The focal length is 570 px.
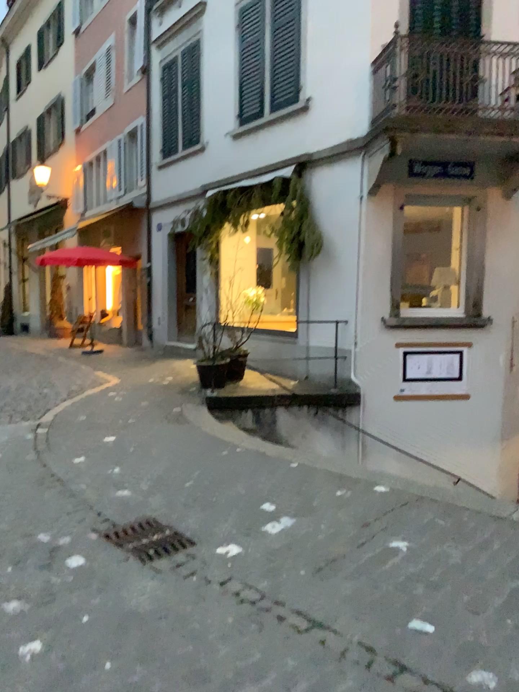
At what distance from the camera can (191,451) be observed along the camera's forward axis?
15.6 feet

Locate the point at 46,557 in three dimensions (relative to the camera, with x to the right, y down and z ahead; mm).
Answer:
(-1120, 1152, 3018)

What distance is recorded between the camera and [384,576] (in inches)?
111

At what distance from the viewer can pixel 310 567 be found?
9.57ft

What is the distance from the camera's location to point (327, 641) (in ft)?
7.64

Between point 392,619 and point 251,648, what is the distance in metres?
0.63

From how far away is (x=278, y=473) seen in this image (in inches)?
168

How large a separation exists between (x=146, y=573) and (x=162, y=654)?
69cm

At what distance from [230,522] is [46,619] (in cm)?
129

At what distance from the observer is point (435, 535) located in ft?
10.6

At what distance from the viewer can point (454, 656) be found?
2.22m

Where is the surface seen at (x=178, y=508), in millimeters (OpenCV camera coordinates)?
(-519, 1101, 3711)

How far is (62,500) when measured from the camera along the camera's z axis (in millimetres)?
3814

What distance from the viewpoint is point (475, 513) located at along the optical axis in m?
3.50

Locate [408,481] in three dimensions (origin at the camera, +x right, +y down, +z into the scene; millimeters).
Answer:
(1067, 1017, 4078)
